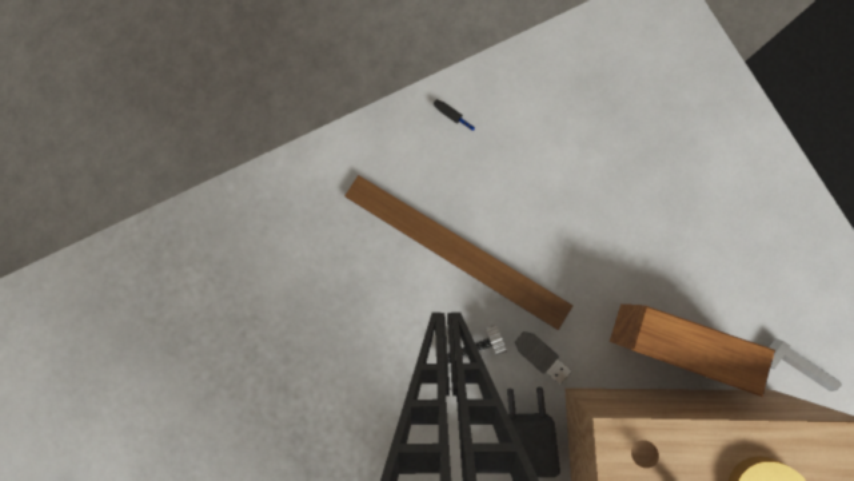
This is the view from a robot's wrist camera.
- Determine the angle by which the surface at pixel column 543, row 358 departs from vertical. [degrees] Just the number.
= 89
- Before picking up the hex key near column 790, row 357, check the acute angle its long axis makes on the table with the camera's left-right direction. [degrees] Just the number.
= 37
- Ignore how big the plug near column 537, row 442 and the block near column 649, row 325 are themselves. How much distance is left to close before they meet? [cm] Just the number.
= 5.4
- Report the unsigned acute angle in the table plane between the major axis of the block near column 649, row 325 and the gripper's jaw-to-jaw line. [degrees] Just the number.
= 20
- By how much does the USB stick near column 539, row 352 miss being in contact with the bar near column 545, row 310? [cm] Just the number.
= 1.1
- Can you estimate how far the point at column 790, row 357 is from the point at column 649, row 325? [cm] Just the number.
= 10.1
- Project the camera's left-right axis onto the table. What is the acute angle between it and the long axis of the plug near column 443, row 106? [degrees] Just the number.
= 39
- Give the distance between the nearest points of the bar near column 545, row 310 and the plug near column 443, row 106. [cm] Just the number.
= 7.2
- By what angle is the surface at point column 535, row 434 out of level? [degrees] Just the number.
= 0
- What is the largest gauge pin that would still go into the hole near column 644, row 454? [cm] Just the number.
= 1.3
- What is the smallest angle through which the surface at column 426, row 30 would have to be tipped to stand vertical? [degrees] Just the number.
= 90
